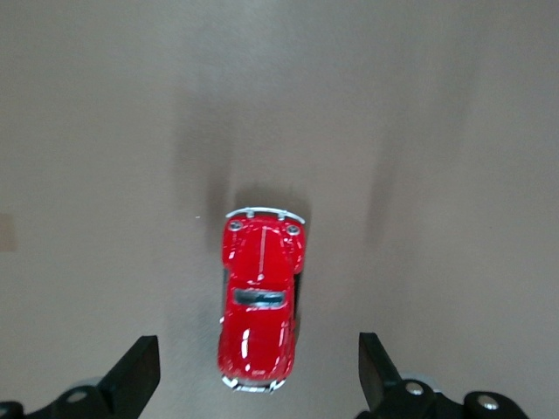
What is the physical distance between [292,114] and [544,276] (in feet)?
0.621

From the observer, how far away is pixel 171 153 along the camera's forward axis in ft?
0.632

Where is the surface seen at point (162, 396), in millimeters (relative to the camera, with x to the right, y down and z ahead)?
(-80, 124, 226)

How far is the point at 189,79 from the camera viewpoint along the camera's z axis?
0.185 meters

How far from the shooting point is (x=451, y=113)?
192mm

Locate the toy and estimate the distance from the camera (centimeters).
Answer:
(258, 297), 17.7 centimeters

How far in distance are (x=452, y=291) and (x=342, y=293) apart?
0.071 meters

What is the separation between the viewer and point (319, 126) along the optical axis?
0.191 meters

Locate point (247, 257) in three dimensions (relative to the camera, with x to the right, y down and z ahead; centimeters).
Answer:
(-1.8, 2.3, 17.6)

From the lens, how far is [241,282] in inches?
6.95

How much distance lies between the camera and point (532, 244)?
20.9 centimetres

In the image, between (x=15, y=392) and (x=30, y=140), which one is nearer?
(x=30, y=140)

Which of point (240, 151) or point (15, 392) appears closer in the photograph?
point (240, 151)

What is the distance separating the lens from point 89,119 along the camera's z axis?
18.8 centimetres

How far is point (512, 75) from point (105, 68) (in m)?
0.225

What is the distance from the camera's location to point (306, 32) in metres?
0.181

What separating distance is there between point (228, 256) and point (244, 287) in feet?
0.061
